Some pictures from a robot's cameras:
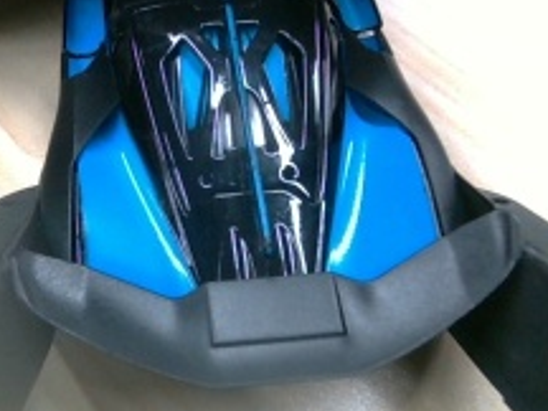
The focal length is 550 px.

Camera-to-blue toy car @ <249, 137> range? Around 9 cm.
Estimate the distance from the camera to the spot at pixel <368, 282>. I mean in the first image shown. That's 8 cm.
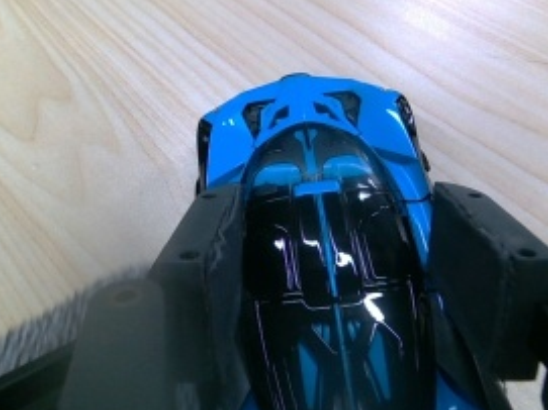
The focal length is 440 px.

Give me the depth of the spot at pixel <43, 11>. I'd say 22 cm.
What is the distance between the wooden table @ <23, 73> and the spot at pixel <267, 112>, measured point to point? Around 13 cm, point to point.
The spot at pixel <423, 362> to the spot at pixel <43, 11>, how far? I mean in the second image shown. Straight line: 24 cm.
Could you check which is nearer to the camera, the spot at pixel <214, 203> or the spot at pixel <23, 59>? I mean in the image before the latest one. The spot at pixel <214, 203> is closer.
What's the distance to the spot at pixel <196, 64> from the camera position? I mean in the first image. About 9 cm.
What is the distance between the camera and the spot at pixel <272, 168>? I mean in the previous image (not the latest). Close to 9 cm.
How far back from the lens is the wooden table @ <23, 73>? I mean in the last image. That's 20 cm.
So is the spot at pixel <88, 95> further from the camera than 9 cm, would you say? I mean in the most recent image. Yes.
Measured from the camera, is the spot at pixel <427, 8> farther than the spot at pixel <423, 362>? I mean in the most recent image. Yes.
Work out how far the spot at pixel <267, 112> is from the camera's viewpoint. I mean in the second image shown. I'd estimate 13 cm.
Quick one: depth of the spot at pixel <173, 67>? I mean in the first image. The depth is 9 cm.
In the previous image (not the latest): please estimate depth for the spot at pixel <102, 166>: The spot at pixel <102, 166> sits about 8 cm away.
